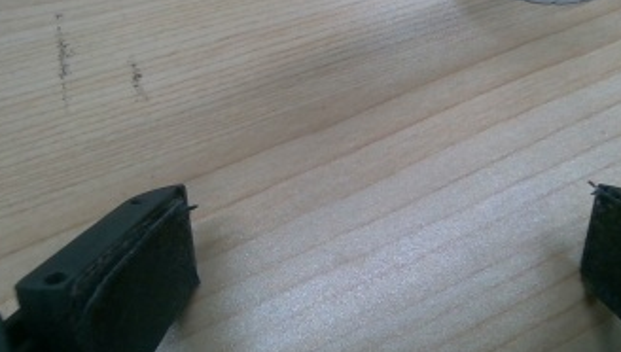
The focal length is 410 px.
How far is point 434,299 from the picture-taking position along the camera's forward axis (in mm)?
91

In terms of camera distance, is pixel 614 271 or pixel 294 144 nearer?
pixel 614 271

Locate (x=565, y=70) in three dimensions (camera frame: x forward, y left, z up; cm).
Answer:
(11.8, -7.7, 3.2)

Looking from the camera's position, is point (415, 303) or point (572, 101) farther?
point (572, 101)

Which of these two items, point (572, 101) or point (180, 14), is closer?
point (572, 101)

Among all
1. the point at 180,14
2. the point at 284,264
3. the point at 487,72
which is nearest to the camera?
the point at 284,264

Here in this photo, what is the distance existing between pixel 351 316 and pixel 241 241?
0.03 m

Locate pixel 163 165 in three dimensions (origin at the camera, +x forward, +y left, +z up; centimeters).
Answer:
(11.3, 3.9, 0.3)

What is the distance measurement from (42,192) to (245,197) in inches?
2.11

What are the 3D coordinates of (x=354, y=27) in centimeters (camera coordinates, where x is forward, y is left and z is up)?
(13.2, -1.5, 4.8)

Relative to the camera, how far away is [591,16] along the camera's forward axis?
0.419 feet

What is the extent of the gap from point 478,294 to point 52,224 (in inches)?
4.15

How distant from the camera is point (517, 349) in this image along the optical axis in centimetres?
8.5

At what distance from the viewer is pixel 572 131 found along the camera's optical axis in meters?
0.11

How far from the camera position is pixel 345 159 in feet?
0.36

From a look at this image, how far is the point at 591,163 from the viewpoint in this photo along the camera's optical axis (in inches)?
4.09

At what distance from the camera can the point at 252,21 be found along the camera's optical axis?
13.6cm

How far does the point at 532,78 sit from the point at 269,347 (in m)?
0.10

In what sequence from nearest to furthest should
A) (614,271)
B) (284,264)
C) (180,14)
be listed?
(614,271) → (284,264) → (180,14)

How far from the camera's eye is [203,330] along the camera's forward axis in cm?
9.3

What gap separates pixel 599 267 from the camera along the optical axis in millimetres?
77
